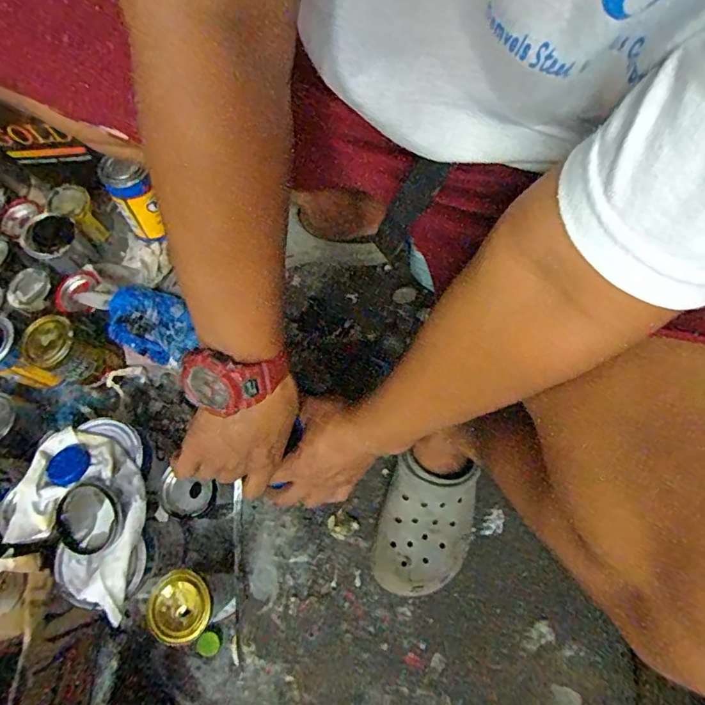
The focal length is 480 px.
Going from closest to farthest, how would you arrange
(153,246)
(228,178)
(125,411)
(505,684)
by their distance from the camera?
(228,178) < (505,684) < (125,411) < (153,246)

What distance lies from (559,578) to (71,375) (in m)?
0.700

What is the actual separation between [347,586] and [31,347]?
1.705 feet

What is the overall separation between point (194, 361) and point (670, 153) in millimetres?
293

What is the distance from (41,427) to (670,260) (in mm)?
775

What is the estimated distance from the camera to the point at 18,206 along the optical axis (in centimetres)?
78.8

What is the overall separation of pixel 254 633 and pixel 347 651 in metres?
0.123

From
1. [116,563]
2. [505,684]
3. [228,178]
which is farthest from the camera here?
[505,684]

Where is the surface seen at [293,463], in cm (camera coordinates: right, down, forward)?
(-5.8, 11.1, 48.1)

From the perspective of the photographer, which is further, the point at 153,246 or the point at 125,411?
the point at 153,246

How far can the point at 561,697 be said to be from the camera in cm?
58.3

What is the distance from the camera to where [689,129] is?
0.569ft

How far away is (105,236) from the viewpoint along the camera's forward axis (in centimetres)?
83.5

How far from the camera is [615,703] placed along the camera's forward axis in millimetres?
567

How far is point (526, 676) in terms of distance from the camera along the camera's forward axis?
23.46 inches

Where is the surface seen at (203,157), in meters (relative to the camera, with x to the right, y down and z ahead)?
(-0.079, -0.104, 0.256)

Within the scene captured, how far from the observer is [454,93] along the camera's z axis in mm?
294

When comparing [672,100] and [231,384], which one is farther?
[231,384]

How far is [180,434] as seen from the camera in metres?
0.735

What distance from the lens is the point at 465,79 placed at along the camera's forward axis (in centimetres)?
28.7

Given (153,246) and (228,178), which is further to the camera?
(153,246)

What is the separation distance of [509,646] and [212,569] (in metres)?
0.391

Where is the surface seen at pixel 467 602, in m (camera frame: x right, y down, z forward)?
(0.149, 0.323, 0.623)
